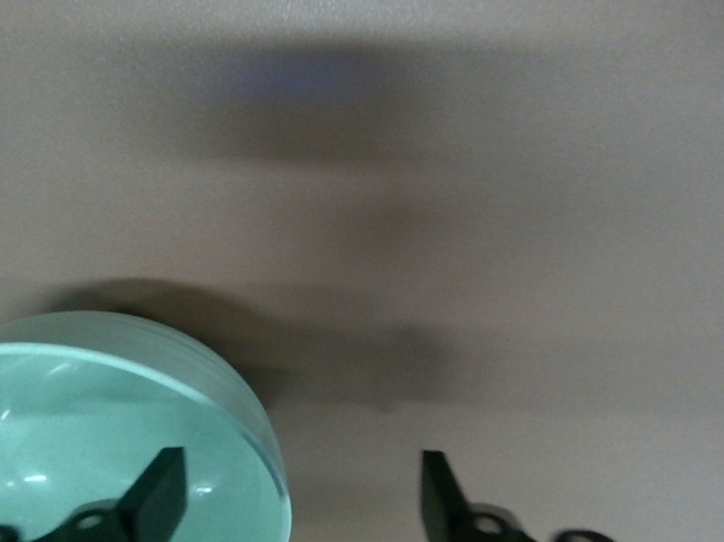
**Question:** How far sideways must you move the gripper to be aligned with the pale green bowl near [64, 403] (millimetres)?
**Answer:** Left: 97 mm

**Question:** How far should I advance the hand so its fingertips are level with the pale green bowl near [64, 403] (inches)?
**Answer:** 1.0 in

